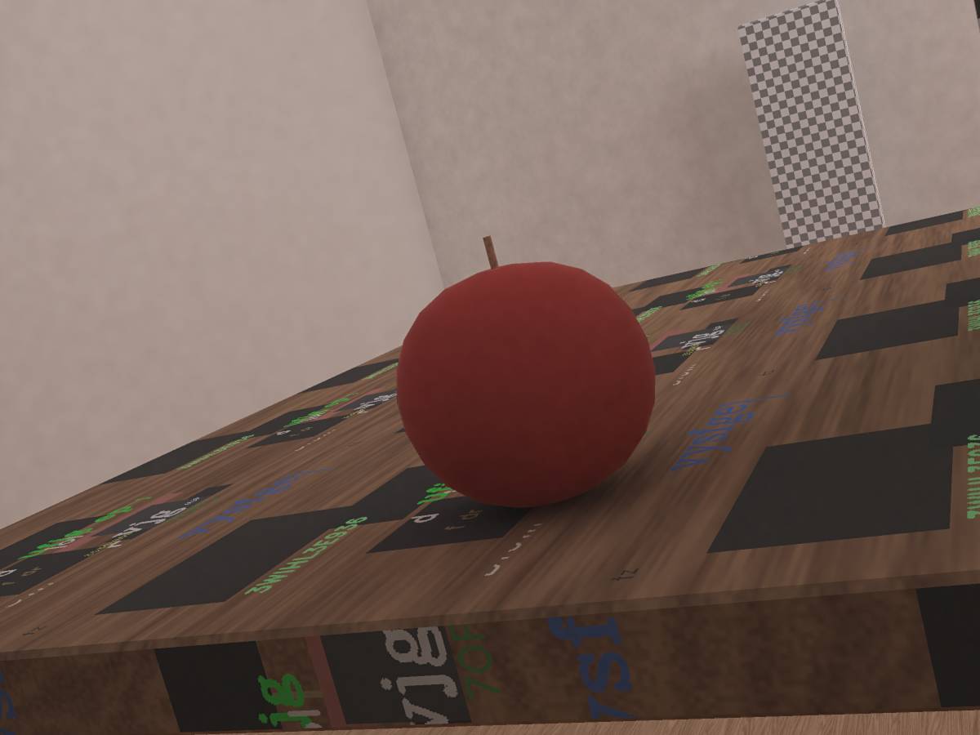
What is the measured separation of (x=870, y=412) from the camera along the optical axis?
1.121ft

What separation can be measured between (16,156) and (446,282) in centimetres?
171.4

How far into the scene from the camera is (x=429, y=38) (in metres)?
3.982

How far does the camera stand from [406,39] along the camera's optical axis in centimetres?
405.0

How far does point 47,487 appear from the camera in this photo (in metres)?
2.985

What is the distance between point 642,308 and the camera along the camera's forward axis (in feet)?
2.497

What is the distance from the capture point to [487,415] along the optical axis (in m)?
0.302

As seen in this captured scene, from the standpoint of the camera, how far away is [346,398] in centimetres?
70.5

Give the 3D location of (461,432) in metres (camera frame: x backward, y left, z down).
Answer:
(-0.306, 0.008, 0.018)

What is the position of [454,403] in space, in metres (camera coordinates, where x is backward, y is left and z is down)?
(-0.305, 0.010, 0.010)

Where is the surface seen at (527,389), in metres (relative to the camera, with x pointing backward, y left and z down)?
(-0.299, -0.011, 0.006)

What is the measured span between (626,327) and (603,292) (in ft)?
0.041

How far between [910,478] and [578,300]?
3.99 inches

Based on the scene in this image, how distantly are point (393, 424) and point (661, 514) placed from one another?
27.8 cm

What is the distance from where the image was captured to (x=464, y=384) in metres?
0.303

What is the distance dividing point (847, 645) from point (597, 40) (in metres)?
3.528

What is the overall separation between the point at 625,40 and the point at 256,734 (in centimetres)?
243.7

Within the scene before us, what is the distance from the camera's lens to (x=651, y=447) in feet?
1.217
